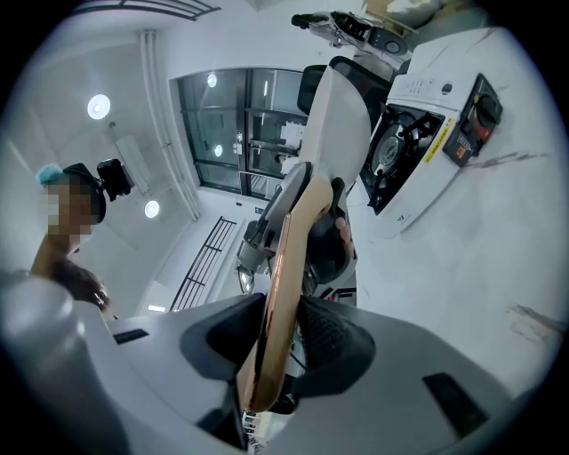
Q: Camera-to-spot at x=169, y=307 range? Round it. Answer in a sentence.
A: The spot at x=169, y=307 appears at a camera distance of 3.0 m.
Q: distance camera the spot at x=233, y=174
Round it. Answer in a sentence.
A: Relative to the camera, the spot at x=233, y=174 sits at a depth of 3.9 m.
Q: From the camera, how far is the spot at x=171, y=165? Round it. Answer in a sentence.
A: In camera coordinates, the spot at x=171, y=165 has a depth of 3.0 m.
